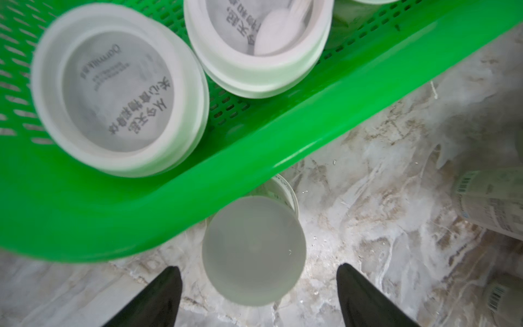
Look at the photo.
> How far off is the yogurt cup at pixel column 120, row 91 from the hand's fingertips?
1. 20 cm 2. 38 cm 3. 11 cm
3. 11 cm
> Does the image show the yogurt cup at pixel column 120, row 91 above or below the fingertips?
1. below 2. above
2. above
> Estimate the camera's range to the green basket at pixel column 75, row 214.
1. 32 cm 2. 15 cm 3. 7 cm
3. 7 cm
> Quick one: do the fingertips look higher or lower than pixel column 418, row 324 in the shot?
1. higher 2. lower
1. higher
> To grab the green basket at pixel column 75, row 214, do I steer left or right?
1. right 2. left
2. left
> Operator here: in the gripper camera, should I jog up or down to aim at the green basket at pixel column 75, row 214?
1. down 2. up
2. up
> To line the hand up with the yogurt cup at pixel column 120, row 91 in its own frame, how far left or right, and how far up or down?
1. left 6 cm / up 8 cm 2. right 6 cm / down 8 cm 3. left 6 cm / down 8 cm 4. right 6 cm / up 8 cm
1. left 6 cm / up 8 cm
